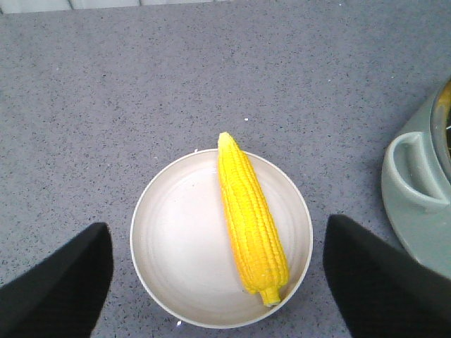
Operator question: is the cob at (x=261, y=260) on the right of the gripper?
yes

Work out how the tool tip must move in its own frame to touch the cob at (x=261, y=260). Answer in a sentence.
Go 0.045 m to the right, 0.146 m down and 0.174 m forward.

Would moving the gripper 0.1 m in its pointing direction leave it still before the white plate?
yes

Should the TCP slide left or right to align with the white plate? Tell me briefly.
My answer: left.

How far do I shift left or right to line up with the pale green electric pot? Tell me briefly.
Approximately 0.181 m to the right.

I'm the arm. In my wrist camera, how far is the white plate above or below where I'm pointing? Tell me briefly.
A correction of 0.173 m down.

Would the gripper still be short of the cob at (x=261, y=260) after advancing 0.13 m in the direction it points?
yes

